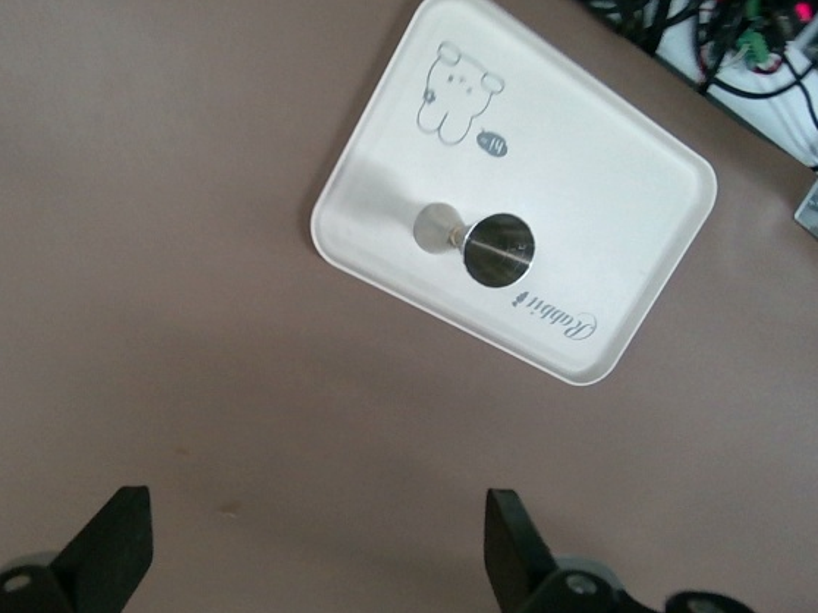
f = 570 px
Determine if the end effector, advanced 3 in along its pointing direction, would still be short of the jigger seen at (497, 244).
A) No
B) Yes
B)

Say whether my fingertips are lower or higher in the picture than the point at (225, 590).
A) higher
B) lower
A)

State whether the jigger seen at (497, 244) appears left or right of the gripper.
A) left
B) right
B)

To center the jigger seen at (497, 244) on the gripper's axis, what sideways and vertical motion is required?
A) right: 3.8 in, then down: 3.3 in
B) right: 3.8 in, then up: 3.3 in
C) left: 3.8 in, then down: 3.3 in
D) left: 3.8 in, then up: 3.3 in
B)

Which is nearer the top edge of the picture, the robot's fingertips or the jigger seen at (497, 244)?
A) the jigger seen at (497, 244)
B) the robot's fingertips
A)

